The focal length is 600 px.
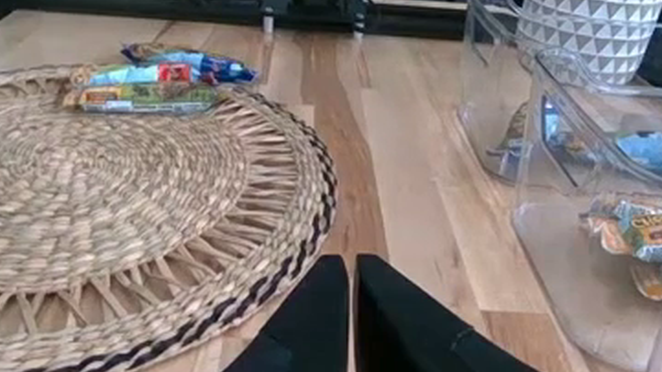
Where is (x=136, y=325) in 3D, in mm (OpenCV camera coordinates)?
(-92, 66, 277)

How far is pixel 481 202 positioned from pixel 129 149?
0.250 metres

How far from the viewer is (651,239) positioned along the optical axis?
1.106 feet

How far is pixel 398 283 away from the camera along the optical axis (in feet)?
0.300

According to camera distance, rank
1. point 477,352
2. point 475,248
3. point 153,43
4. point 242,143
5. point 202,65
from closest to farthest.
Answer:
point 477,352 → point 475,248 → point 242,143 → point 202,65 → point 153,43

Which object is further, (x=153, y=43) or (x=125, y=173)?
(x=153, y=43)

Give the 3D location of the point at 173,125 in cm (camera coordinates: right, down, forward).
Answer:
(-12.2, -4.7, 45.4)

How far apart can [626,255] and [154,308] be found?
262mm

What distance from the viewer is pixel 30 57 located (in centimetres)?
56.7

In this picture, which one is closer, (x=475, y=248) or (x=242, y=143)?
(x=475, y=248)

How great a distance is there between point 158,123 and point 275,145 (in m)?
0.095

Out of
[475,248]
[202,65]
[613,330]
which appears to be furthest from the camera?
[202,65]

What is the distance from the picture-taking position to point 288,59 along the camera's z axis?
0.629 m

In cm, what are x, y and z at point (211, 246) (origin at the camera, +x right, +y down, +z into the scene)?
(-6.8, 3.4, 33.4)

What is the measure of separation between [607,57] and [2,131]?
0.558 m

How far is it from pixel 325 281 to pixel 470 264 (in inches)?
11.00

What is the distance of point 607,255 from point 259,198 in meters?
0.210

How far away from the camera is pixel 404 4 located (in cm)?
77.7

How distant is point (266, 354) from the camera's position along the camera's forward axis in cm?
6.8

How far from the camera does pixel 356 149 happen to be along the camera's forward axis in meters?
0.469

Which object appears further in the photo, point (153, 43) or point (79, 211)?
point (153, 43)

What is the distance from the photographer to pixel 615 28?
59.9cm

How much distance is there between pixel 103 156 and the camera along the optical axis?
40.4 cm
